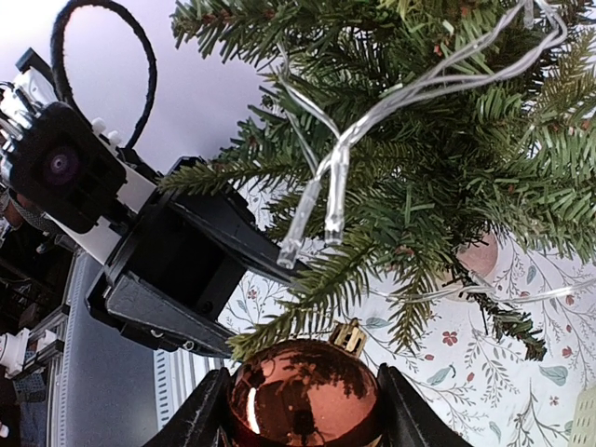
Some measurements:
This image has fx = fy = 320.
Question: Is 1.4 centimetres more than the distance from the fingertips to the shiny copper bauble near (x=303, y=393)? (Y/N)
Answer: N.

